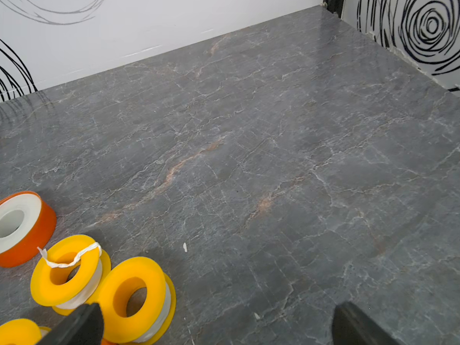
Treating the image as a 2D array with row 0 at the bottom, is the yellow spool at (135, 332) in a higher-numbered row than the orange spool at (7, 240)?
no
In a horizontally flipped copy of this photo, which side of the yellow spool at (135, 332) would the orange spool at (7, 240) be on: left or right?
right
